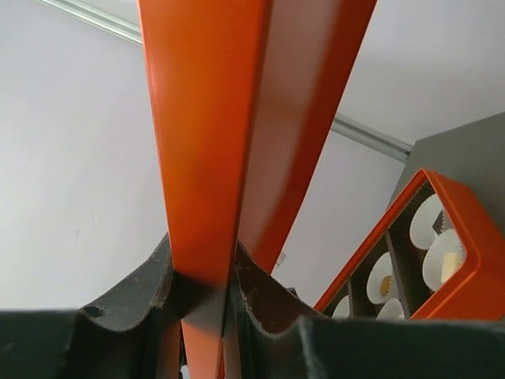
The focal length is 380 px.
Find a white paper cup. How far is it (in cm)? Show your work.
Location: (423, 235)
Endpoints: (420, 247), (430, 195)
Size in pixels = sqrt((430 - 420)^2 + (247 - 195)^2) = 53 px
Actual size ≈ 7.0 cm
Distance = focal length * actual size / size in pixels = 380 * 7.0 / 53 = 50.2 cm
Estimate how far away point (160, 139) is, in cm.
7.6
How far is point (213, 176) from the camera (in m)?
0.079
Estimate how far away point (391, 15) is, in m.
0.409
